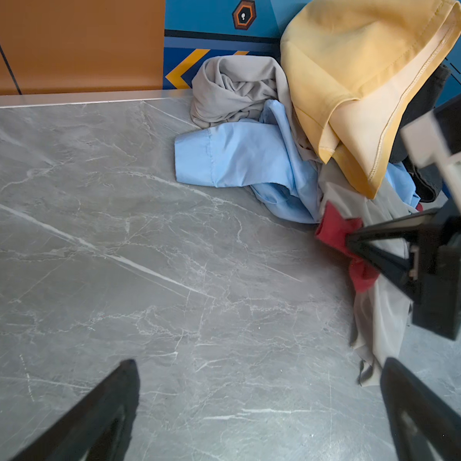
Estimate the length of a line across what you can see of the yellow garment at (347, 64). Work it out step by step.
Actual size ≈ 23.3 cm
Opposite edges: (284, 31), (411, 98)
Size in pixels = √((411 − 284)² + (98 − 31)²) = 144 px
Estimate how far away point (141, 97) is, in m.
0.426
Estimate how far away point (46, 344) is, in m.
0.245
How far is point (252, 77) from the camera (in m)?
0.367
